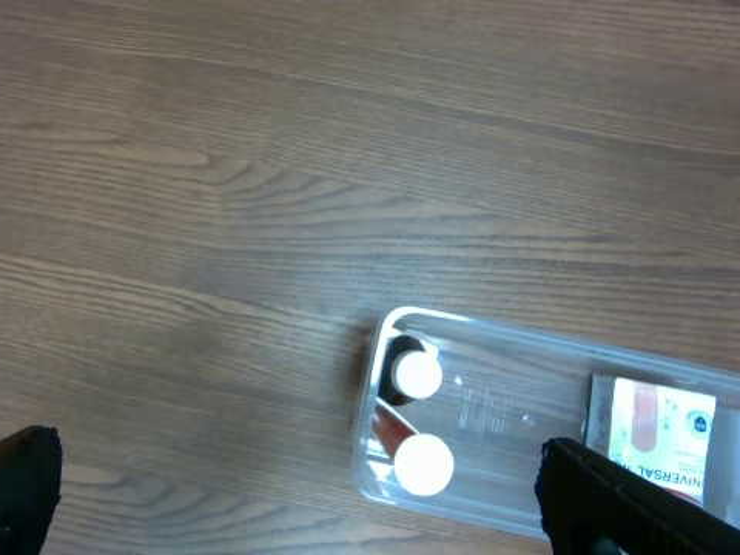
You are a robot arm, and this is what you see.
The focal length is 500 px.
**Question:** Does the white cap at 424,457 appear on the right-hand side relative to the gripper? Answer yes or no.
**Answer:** yes

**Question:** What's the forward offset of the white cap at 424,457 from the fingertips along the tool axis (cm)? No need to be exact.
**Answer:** roughly 14 centimeters

